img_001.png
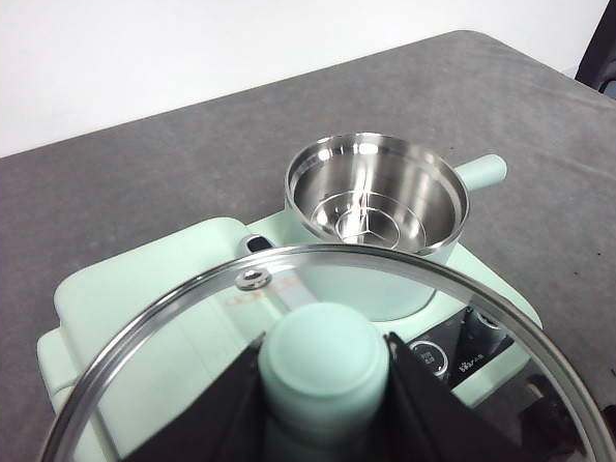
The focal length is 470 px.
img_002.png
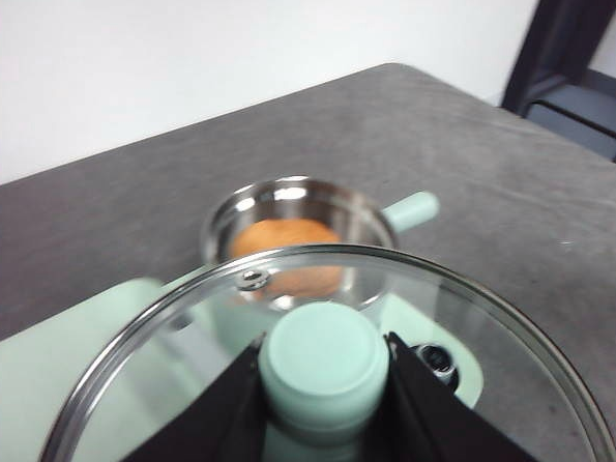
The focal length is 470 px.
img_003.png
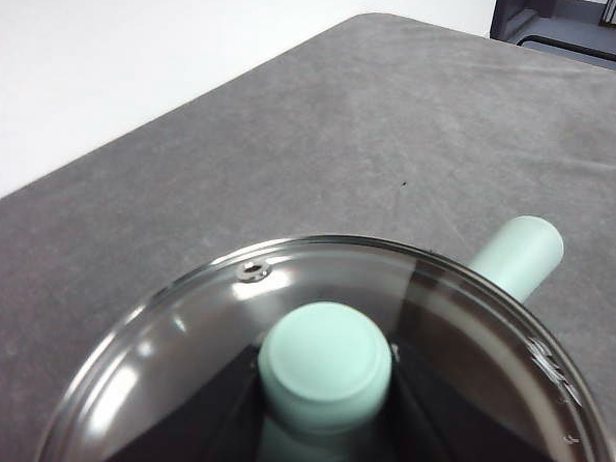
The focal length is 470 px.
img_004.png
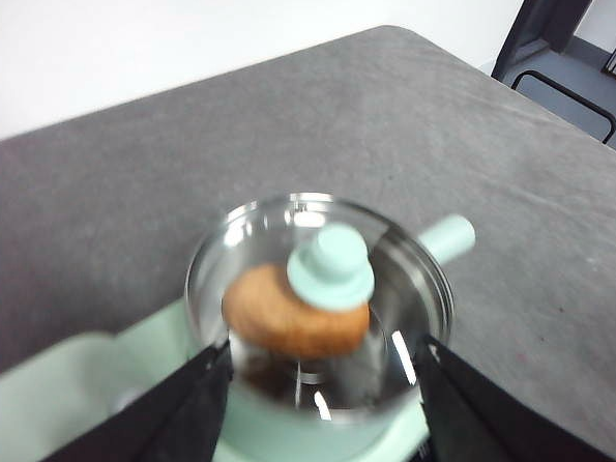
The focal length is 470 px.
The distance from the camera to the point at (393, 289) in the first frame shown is 14.8 inches.
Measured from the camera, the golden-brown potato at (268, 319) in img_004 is 10.7 inches away.
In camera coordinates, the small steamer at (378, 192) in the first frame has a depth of 18.0 inches.
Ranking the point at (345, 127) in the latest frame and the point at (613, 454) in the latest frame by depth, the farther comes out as the point at (345, 127) in the latest frame.
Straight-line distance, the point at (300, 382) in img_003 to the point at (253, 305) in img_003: 3.5 inches.
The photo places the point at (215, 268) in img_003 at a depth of 7.4 inches.
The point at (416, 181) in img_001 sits 17.2 inches from the camera.
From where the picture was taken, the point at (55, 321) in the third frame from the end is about 14.3 inches away.
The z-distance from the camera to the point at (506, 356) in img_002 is 6.2 inches.
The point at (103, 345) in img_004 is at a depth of 11.5 inches.
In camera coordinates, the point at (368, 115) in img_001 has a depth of 29.0 inches.
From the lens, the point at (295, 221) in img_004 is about 12.8 inches away.
